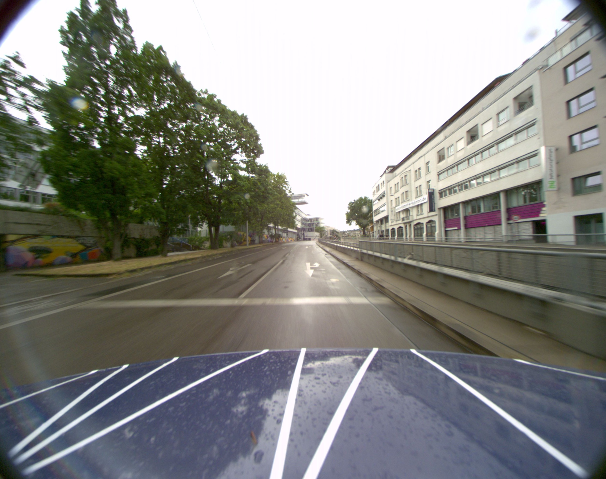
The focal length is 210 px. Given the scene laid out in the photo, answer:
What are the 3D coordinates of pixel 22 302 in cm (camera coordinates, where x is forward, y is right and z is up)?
(617, -817, -175)

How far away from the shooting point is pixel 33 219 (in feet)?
48.6

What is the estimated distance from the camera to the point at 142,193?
45.0 ft

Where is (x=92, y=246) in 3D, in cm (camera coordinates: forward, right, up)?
(1816, -1809, -40)

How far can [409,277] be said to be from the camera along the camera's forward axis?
662 cm

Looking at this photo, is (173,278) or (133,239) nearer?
(173,278)

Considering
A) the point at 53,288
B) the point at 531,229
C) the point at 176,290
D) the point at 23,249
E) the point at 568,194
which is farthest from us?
the point at 531,229

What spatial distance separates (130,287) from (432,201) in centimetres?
4109

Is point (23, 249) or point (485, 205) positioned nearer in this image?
point (23, 249)

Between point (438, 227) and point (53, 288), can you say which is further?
point (438, 227)

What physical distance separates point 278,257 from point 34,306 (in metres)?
13.6

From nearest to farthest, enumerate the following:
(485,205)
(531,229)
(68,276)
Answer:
(68,276) < (531,229) < (485,205)

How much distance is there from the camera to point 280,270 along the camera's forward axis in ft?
36.3

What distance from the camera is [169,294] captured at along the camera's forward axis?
6.78 m

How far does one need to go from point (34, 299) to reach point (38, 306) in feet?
4.31

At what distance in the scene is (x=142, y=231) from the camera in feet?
75.3

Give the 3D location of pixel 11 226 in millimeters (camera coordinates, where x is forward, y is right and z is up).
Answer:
(13763, -18930, 987)

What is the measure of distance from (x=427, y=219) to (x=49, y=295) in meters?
45.3

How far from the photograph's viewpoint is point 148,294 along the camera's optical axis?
22.2ft

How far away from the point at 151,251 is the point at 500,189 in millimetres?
40346

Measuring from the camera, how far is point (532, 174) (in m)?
21.1

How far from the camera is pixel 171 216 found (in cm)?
1585

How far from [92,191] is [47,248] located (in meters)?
7.30
